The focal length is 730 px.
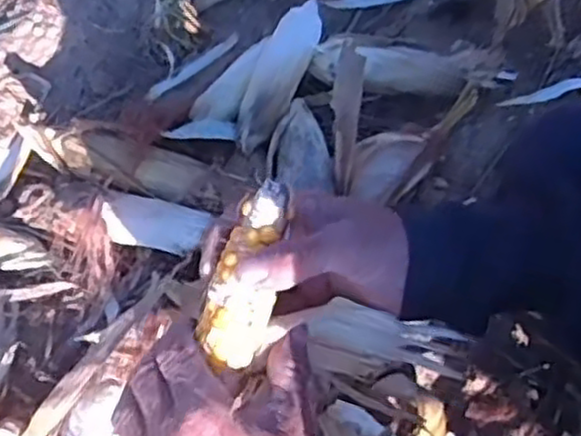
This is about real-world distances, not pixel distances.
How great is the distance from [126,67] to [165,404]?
741 mm

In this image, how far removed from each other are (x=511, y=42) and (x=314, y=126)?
0.958ft

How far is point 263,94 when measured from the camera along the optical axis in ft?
2.94

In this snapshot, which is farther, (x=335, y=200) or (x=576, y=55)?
(x=576, y=55)

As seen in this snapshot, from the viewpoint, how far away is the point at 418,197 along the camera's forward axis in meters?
0.87

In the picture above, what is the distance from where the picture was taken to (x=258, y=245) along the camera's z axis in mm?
399

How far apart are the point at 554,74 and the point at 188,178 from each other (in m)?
0.48

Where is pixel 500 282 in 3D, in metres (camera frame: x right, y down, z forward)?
(0.124, 0.038, 0.433)

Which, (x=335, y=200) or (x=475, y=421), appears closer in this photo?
(x=335, y=200)

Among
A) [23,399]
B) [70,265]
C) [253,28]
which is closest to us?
[23,399]

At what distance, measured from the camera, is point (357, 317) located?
43.8 centimetres

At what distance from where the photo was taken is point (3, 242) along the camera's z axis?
2.963 ft

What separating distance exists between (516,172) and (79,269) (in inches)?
22.99

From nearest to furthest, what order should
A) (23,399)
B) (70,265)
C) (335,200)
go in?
1. (335,200)
2. (23,399)
3. (70,265)

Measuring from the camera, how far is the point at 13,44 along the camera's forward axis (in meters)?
1.04

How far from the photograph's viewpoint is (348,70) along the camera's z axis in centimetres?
78.8

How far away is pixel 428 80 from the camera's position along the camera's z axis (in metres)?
0.91

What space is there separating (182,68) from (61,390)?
465 millimetres

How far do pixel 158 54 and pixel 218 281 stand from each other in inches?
27.48

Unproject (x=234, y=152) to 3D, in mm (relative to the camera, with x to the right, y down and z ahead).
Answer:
(-69, -81, 899)

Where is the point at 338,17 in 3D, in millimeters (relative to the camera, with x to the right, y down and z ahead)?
(69, -285, 1037)

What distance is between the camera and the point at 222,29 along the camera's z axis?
1.05m

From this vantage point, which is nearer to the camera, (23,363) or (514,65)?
(23,363)
